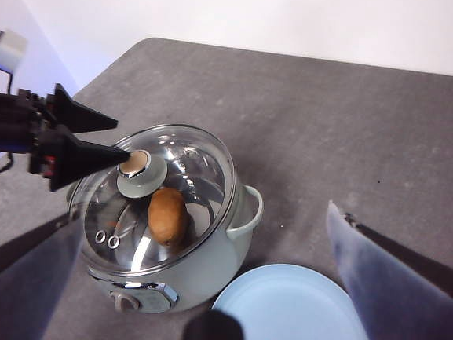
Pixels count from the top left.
Is the lid seen at (x=120, y=246) on the gripper's right or left side?
[a] right
[b] left
[b]

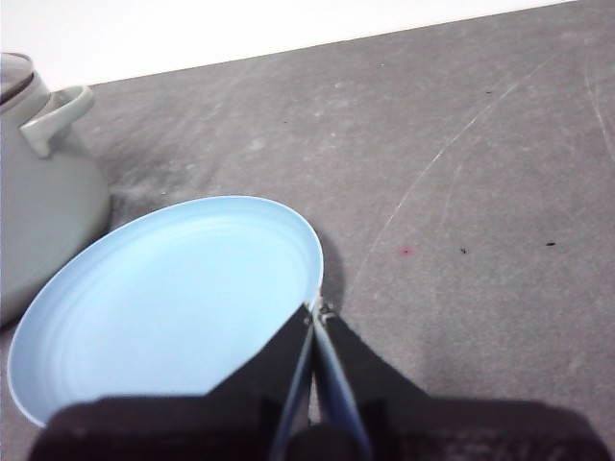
Is the lid seen at (x=15, y=66) on the gripper's right or left side?
[a] left
[b] right
[a]

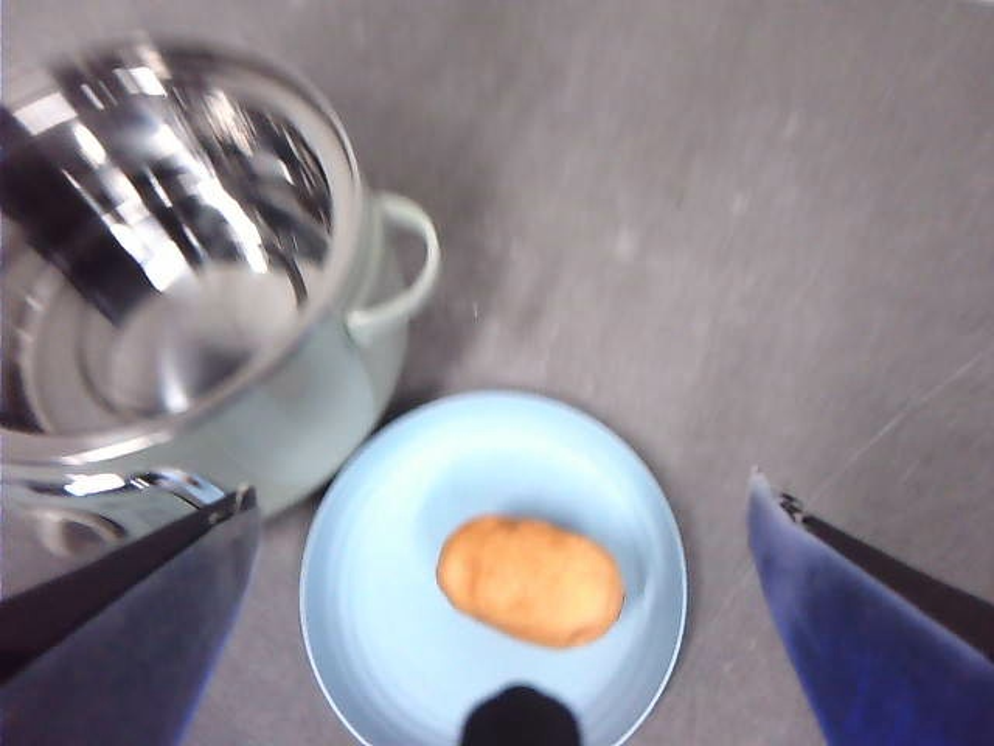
Is the orange-brown potato seen at (x=533, y=578) on the gripper's right or left side?
[a] left
[b] right
[b]

